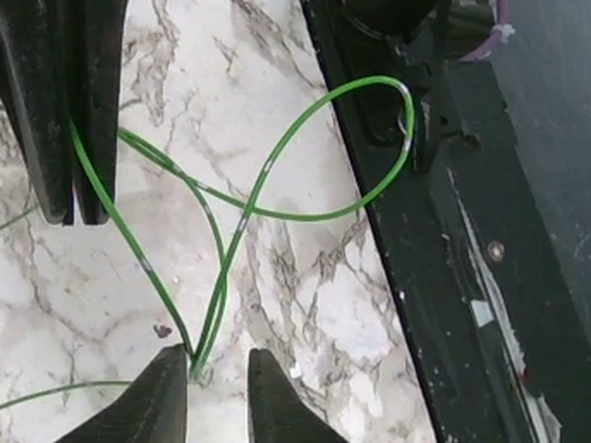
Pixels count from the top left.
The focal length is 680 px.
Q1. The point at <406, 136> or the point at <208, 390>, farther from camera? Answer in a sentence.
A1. That would be the point at <406, 136>.

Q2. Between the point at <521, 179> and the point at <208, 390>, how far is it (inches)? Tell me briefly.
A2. 10.3 inches

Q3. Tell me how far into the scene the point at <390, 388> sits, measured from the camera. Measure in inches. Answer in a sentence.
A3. That's 15.2 inches.

